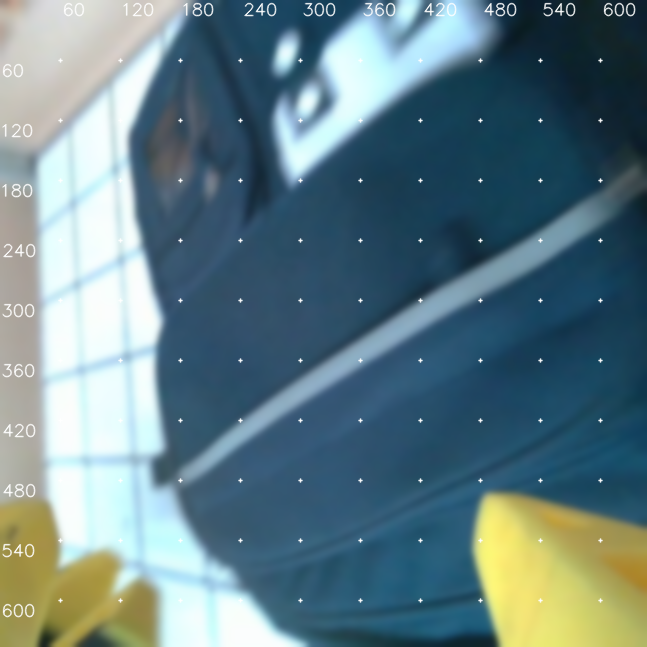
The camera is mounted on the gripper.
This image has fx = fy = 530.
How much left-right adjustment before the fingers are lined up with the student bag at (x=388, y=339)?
It's 2.0 inches right.
